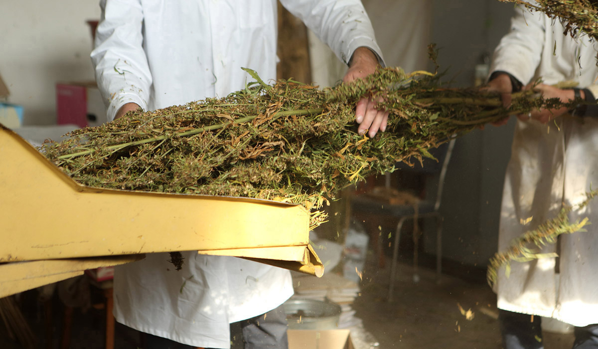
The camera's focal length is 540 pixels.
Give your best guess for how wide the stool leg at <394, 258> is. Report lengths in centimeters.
2.1 centimeters
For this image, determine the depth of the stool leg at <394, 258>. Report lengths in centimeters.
It's roughly 241.9 centimeters from the lens.
